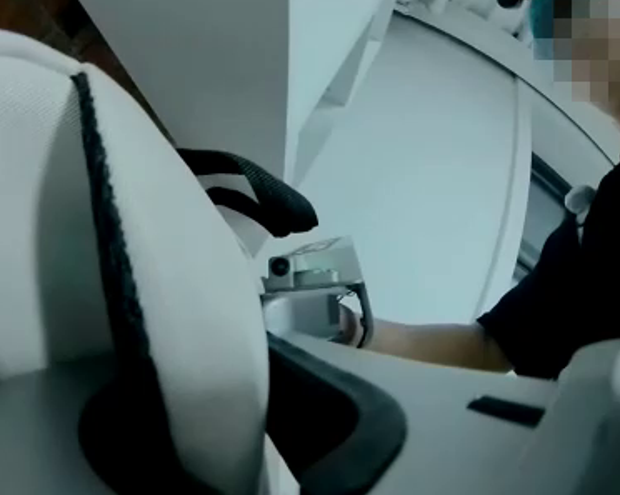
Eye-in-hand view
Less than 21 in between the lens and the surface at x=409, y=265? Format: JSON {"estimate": false}
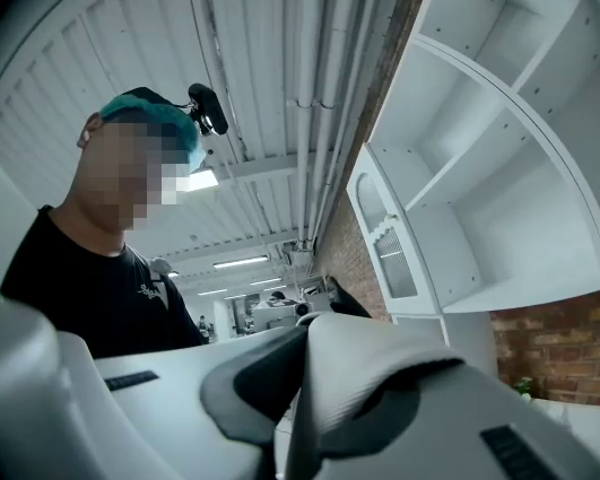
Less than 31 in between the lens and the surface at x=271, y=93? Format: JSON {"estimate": false}
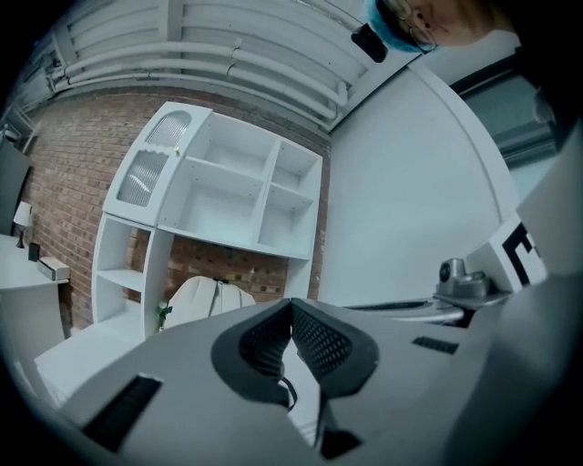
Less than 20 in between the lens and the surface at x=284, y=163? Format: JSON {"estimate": false}
